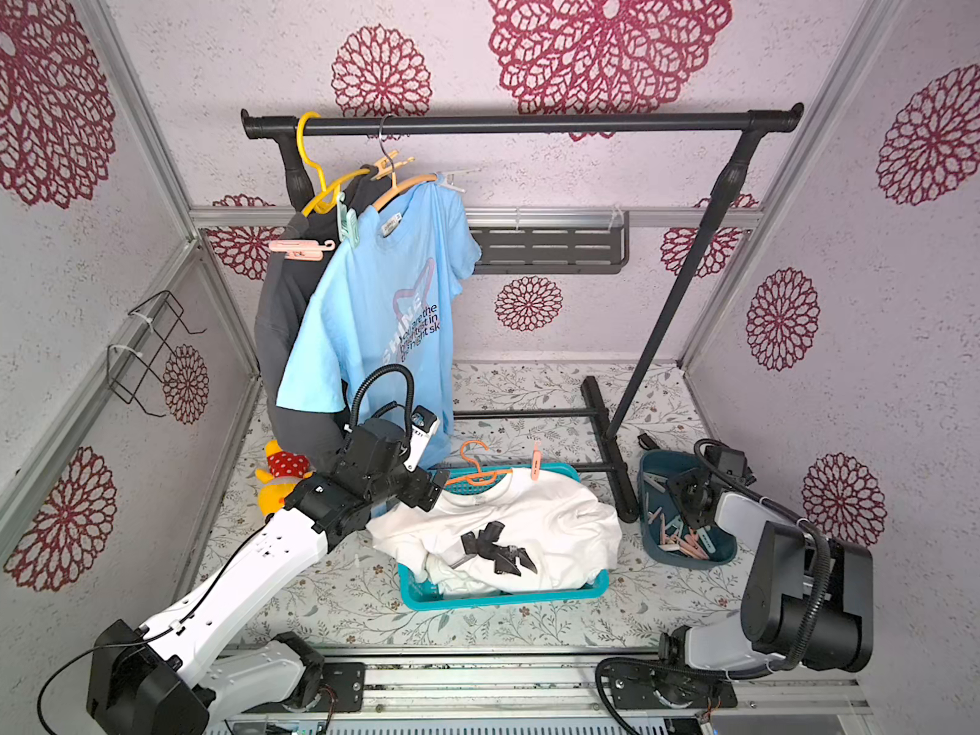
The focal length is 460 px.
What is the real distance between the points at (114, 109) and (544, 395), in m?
1.011
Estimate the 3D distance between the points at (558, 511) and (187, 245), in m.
0.923
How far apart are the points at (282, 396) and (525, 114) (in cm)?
66.5
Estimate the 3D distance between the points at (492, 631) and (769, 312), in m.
0.869
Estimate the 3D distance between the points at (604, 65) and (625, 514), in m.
0.821
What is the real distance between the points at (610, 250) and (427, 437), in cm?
58.6
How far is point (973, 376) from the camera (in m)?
0.600
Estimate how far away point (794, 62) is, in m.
0.763
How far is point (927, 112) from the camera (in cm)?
64.7
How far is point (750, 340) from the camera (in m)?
1.044
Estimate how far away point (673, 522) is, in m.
0.929
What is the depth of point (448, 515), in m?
0.835
